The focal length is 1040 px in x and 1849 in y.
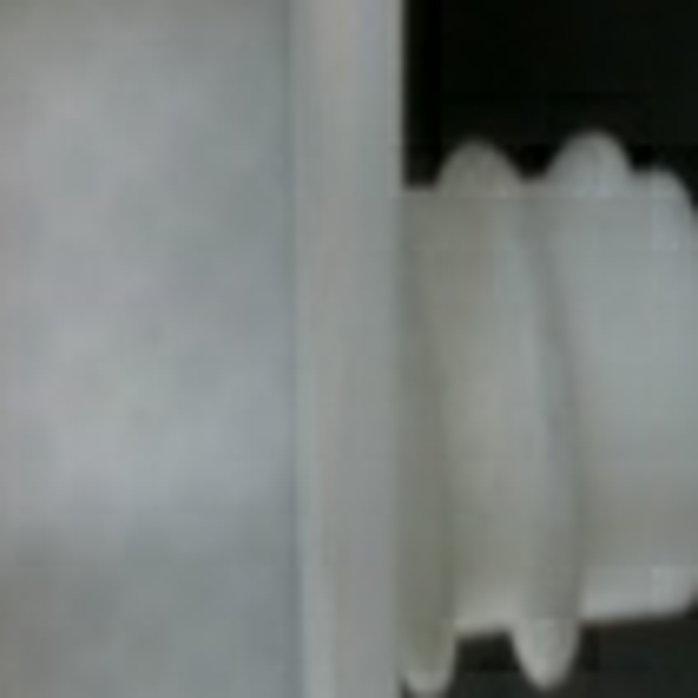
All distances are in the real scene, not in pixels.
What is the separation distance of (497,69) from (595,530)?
0.129ft

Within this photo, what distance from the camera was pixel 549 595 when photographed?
0.256ft

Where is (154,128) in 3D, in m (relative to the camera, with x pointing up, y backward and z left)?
(0.013, -0.105, 0.020)

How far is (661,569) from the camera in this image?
0.263 ft

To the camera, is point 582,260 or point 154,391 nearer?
point 582,260

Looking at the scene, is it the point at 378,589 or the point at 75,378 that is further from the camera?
the point at 75,378

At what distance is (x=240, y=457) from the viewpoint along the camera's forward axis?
0.11 metres

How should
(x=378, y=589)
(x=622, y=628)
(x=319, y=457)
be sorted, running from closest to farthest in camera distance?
(x=378, y=589) → (x=319, y=457) → (x=622, y=628)

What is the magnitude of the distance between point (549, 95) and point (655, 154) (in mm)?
13

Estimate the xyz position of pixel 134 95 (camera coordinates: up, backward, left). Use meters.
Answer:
(0.014, -0.105, 0.021)

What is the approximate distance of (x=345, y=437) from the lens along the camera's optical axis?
72 mm

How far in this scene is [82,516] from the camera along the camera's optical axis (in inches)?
4.36

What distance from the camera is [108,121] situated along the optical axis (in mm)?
105

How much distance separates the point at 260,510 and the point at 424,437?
40mm

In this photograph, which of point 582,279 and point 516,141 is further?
point 516,141

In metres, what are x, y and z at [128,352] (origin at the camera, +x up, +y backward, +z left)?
(0.000, -0.109, 0.023)

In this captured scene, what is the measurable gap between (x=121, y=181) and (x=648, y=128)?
56mm

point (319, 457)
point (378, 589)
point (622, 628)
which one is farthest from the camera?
point (622, 628)

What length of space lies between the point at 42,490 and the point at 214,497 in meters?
0.02

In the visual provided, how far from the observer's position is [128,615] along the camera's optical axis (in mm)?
113

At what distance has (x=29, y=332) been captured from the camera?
4.21 inches

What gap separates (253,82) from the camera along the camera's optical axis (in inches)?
4.18
